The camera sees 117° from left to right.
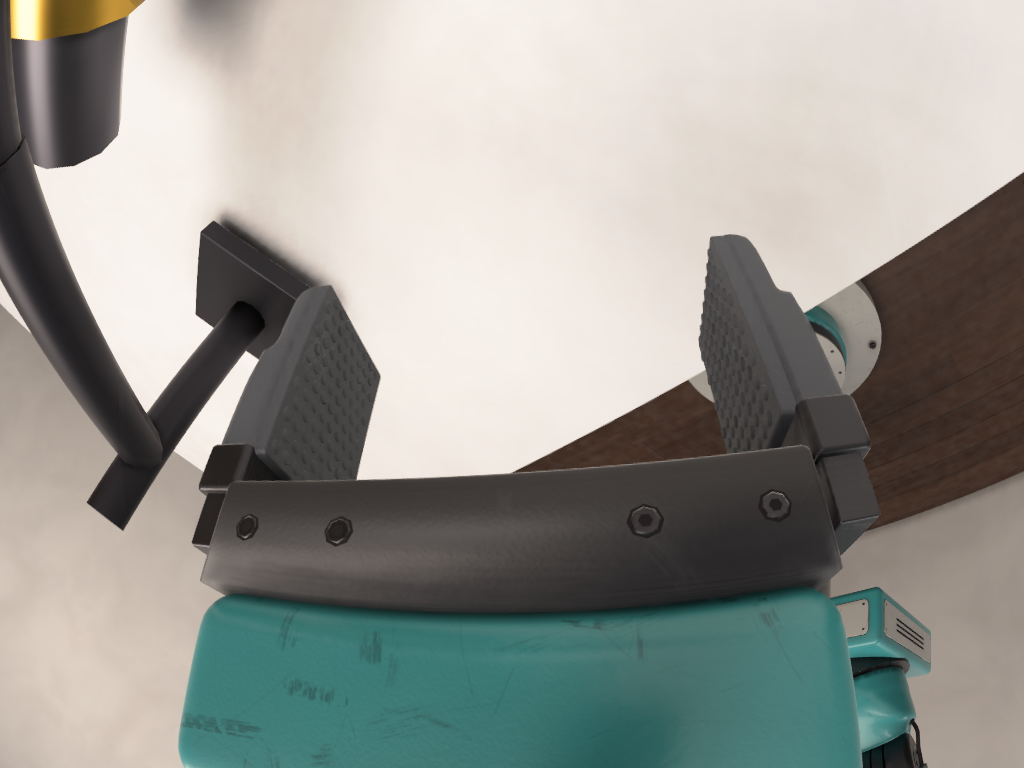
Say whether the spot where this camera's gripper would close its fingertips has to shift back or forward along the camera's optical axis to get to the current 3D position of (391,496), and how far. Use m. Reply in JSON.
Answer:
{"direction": "back", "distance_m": 0.059}

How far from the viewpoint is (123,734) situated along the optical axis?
1.16m

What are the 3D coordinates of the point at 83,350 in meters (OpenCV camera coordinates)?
(-0.220, -0.017, 0.190)

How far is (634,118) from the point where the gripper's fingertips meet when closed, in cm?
15.3

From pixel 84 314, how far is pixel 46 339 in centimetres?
2.4

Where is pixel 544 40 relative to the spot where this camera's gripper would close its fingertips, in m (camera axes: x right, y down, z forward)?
(0.012, -0.145, 0.070)

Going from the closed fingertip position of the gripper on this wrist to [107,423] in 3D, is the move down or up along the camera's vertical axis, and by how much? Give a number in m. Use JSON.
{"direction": "down", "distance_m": 0.043}

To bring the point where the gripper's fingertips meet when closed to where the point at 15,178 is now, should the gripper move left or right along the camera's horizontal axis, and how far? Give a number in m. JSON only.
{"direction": "left", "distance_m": 0.191}

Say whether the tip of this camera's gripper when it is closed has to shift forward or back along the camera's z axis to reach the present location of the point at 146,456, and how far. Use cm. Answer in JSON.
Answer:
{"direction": "forward", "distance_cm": 15.5}

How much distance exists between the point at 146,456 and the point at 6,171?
0.23 m

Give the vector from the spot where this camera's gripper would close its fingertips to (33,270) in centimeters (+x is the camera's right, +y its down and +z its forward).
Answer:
(-20.7, -2.9, 1.0)

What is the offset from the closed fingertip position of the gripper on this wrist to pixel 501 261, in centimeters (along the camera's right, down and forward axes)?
(-1.0, -5.9, 18.3)

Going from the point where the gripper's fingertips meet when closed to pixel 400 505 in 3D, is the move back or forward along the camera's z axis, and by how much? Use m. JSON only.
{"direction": "back", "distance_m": 0.061}

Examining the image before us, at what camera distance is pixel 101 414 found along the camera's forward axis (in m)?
0.23

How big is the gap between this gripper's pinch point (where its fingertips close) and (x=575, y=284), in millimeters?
189

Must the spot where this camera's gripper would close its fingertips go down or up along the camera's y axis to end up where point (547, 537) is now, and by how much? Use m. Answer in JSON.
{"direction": "down", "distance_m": 0.039}

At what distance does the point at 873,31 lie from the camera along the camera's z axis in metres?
0.14

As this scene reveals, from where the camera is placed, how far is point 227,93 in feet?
0.85

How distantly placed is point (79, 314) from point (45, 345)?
0.082 feet

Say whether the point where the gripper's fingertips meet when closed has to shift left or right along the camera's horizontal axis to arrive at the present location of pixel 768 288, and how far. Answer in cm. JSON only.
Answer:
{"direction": "right", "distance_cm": 5.0}
